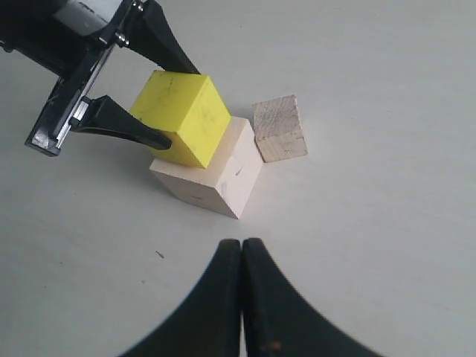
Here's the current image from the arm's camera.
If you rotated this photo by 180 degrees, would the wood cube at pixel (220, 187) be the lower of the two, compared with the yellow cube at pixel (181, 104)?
No.
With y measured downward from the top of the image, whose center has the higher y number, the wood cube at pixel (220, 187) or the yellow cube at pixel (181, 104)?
The wood cube.
